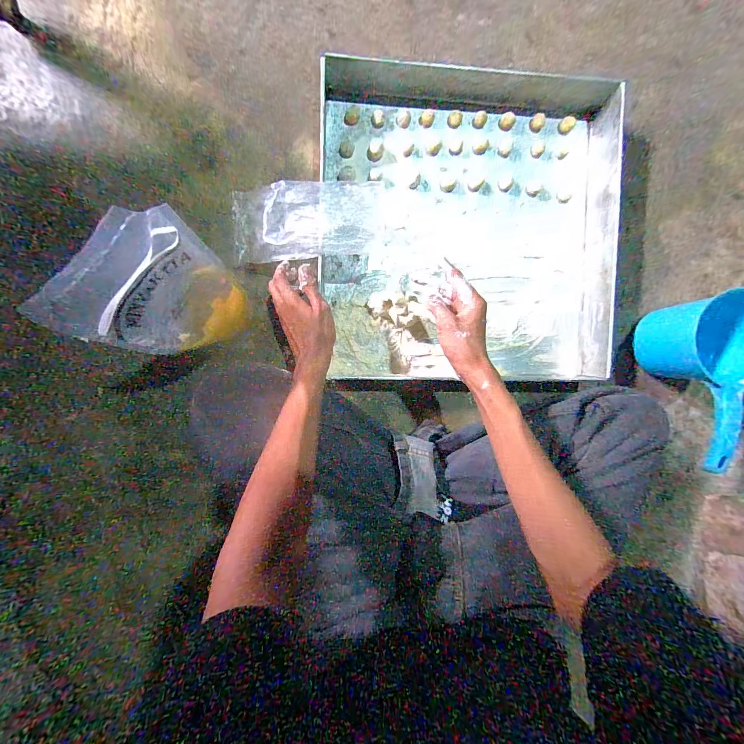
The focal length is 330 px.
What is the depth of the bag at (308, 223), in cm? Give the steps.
Edges: (233, 227), (380, 211)
Actual size ≈ 21.1 cm
Apparent size = √((380 - 233)² + (227 - 211)²) = 148 px
Distance = focal length × actual size / apparent size = 330 × 21.1 / 148 = 47.0 cm
